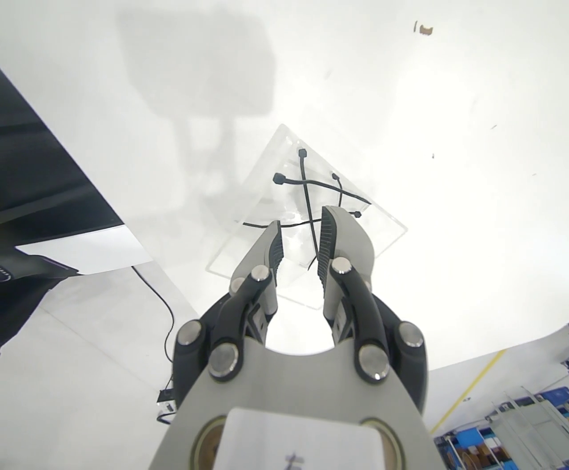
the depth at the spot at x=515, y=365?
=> About 2459 millimeters.
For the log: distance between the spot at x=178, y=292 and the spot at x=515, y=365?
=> About 3877 millimeters.
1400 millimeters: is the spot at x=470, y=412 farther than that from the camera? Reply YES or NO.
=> YES.
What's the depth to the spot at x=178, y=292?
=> About 1063 millimeters.
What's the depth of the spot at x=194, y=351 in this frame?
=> About 64 millimeters.
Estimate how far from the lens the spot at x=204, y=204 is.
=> About 142 millimeters.
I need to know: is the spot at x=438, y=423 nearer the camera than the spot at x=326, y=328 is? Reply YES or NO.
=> NO.
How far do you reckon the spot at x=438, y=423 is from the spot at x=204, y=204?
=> About 5185 millimeters.
